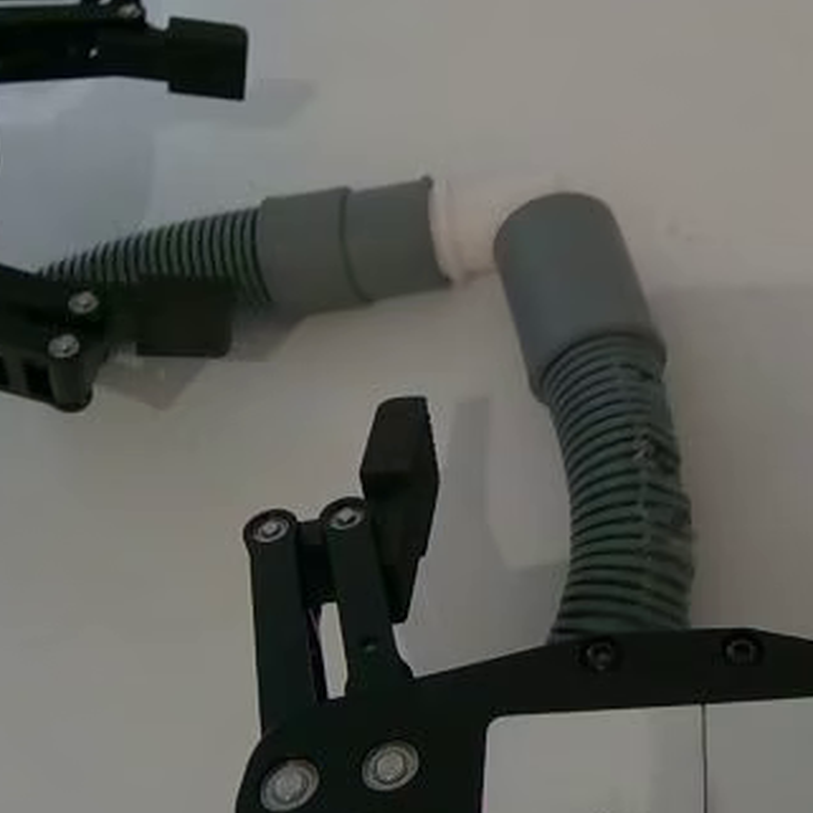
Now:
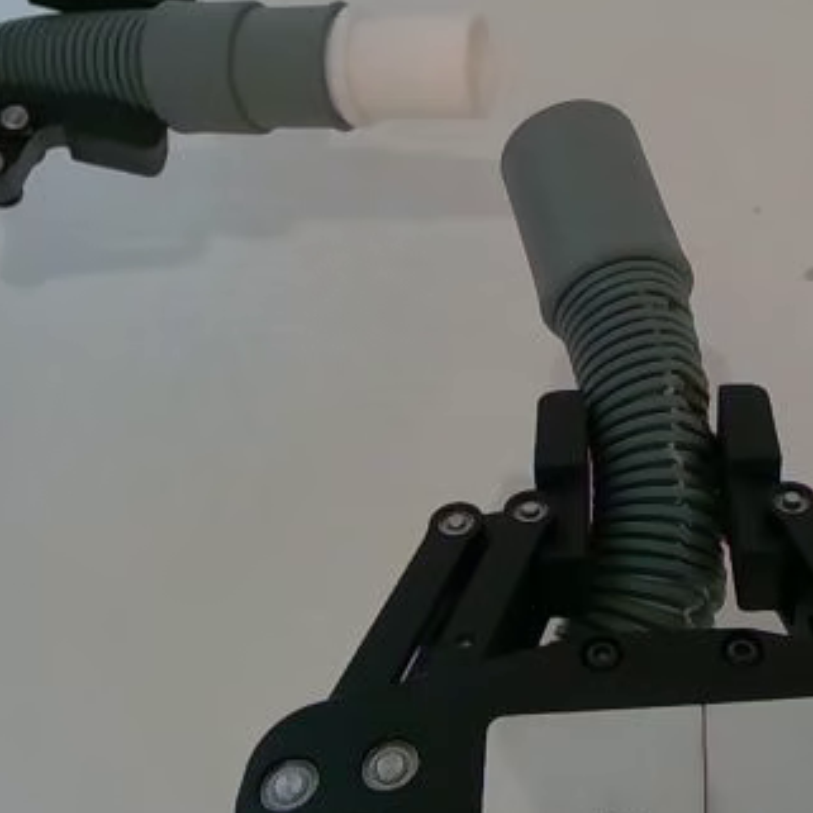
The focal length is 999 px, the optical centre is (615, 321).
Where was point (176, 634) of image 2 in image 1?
[170, 559]
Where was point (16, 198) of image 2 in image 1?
moved
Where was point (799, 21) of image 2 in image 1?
out of view
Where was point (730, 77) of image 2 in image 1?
out of view
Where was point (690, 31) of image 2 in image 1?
out of view
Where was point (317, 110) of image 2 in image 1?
moved
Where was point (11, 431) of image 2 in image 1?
out of view
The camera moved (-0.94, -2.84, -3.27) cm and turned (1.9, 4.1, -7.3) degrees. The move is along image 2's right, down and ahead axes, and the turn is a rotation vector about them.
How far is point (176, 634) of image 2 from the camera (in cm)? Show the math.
In image 1: (170, 559)
Lens distortion: small
Without the rotation = (170, 559) rotated by (-1.9, -4.1, 7.3) degrees = (47, 538)
Parallax in x = 47 − 176 = -129 px
Pixels from centre = 47 − 615 = -568 px
Depth = (focal length × move right − pixels from centre × move ahead) ÷ parallax = (999 × (-0.94) − (-568) × (-3.27)) ÷ (-129) = (-939.06 − 1857.36) ÷ (-129) = -2796.42 ÷ (-129) = 21.7 cm
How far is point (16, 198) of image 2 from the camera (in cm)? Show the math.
In image 1: it moved, so can't triangulate
Depth by eye ≈ 18.2 cm
